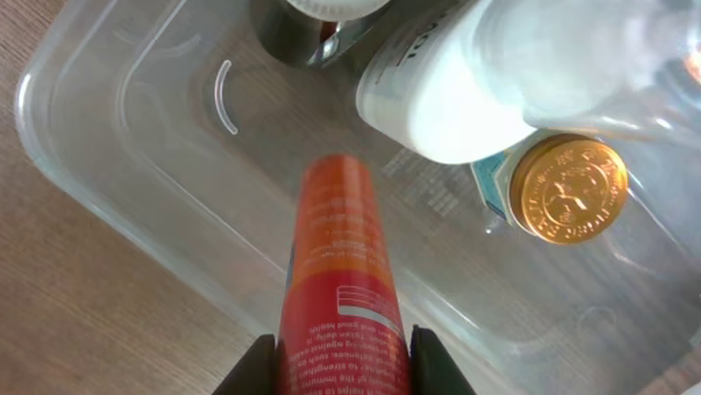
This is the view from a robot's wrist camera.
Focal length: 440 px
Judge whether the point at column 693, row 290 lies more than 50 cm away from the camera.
no
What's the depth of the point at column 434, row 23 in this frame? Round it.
Roughly 12 cm from the viewpoint.
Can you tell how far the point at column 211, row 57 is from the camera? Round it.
That's 19 cm.
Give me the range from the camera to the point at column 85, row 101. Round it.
It's about 19 cm away.
